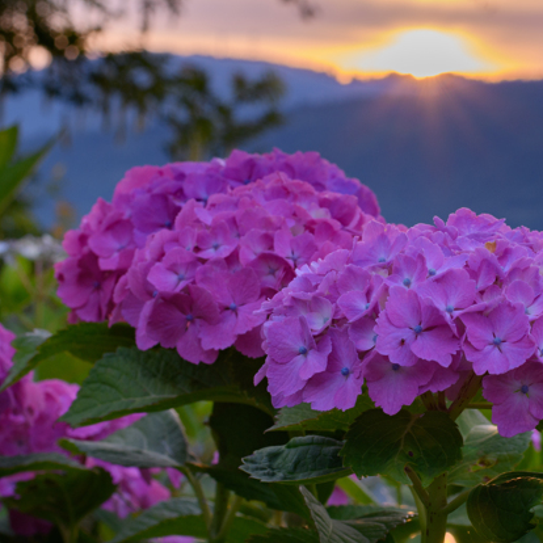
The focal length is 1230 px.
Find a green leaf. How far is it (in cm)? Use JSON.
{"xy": [158, 384], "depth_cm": 57.2}
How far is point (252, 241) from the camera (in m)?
0.574
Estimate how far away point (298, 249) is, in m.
0.575
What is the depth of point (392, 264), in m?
0.488
